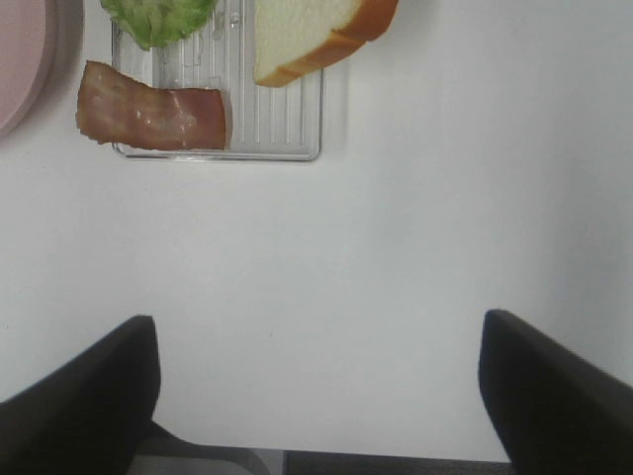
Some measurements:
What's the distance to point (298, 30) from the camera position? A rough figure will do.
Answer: 0.28 metres
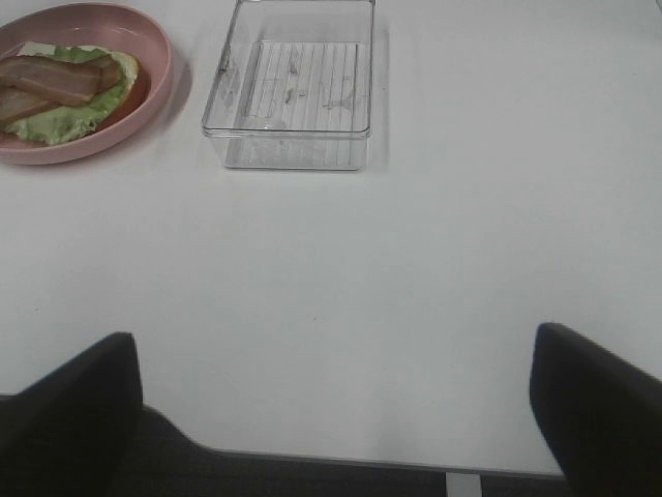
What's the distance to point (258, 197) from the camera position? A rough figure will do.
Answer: 0.42 metres
